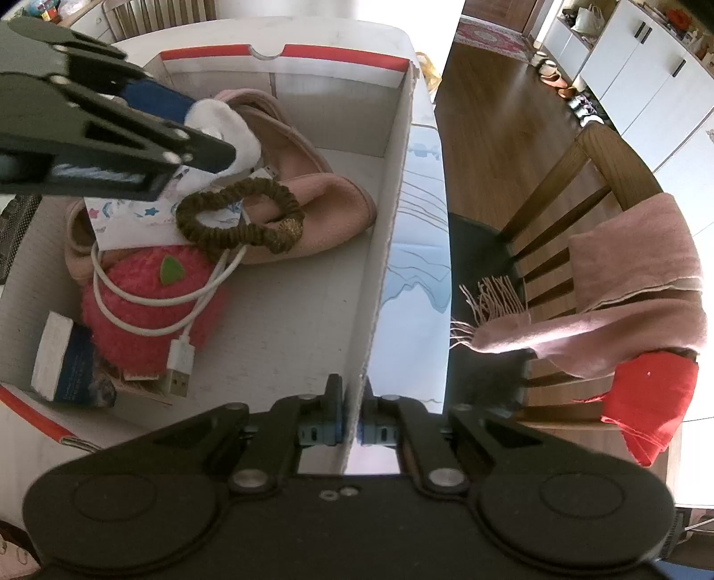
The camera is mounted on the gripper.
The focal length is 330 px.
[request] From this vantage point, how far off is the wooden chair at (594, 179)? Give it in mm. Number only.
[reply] 1329
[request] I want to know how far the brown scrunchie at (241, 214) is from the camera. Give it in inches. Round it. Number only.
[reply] 7
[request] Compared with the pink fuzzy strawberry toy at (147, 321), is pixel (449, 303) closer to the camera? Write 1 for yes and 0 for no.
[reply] 0
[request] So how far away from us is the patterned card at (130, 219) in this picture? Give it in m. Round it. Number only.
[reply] 0.15
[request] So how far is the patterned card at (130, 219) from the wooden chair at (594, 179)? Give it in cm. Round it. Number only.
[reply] 194
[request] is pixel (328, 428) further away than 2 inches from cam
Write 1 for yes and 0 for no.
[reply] 1
